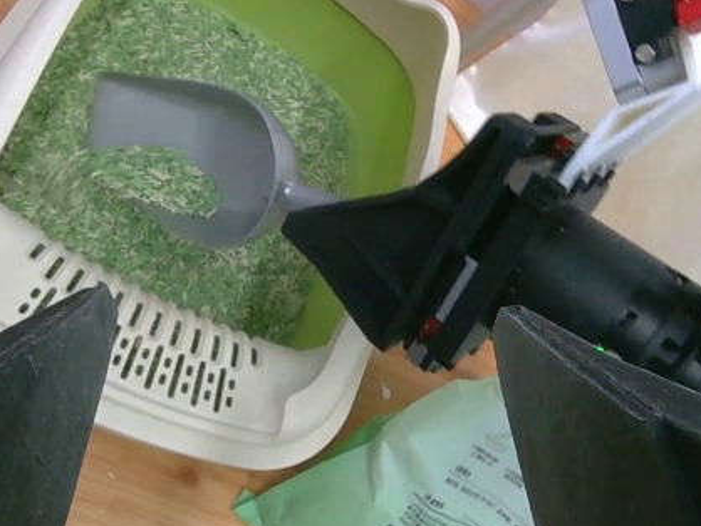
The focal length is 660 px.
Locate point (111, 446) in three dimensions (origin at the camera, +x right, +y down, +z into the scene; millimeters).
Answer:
(-148, 114, 401)

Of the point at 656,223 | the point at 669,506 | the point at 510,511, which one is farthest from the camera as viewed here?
the point at 656,223

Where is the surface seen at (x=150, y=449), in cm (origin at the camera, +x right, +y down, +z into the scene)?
(-12.8, 11.9, 41.4)

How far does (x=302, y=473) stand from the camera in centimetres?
41.9

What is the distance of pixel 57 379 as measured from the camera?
116 millimetres

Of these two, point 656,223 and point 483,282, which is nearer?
point 483,282

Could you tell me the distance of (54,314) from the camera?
4.86 inches

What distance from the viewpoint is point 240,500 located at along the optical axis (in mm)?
435

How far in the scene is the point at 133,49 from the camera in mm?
458

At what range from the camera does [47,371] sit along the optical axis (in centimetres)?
11.2

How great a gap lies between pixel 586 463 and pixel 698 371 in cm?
12.3

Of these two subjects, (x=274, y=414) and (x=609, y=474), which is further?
(x=274, y=414)

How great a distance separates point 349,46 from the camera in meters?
0.534

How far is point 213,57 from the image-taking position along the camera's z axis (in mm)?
498

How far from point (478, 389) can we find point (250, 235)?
173 mm

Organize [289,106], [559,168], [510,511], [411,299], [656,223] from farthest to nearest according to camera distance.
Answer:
[656,223]
[289,106]
[510,511]
[411,299]
[559,168]

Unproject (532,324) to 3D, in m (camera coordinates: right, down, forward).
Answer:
(0.036, 0.012, 0.132)

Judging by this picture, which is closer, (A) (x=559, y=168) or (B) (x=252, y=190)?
(A) (x=559, y=168)

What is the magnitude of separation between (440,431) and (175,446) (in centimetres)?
15.4

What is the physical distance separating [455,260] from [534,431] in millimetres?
118

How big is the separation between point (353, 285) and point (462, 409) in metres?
0.157

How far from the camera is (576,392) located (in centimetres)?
10.8

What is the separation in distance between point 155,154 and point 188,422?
0.144 metres
